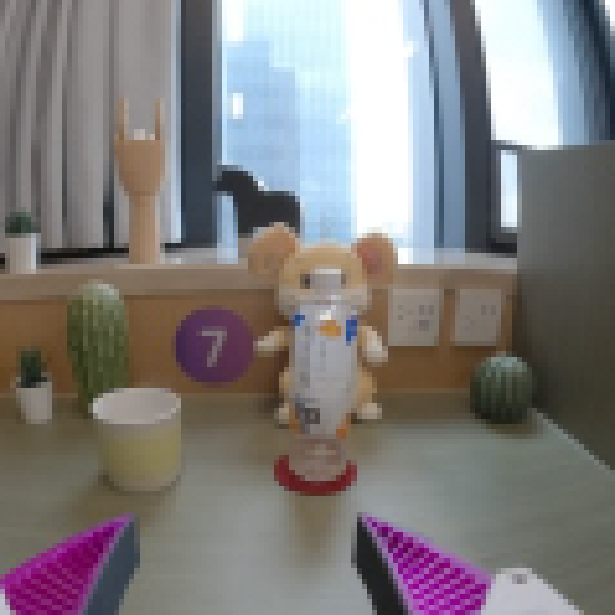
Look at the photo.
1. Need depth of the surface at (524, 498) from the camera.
41.3cm
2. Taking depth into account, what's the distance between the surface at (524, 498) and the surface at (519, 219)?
44.9cm
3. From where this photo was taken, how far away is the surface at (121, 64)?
83.5cm
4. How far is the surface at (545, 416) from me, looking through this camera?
61.4cm
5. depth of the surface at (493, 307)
70.6cm
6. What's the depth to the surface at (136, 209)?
69.2cm
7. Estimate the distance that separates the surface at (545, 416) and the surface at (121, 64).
106.0cm
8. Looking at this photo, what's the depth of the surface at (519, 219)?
67.9cm
